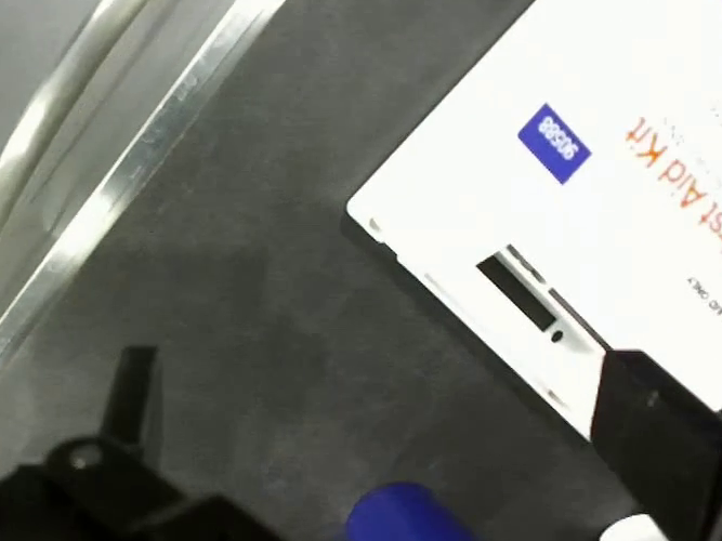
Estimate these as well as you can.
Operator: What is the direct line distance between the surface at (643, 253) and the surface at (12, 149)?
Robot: 362 millimetres
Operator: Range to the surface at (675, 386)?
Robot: 149 millimetres
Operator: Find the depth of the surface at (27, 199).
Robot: 467 millimetres
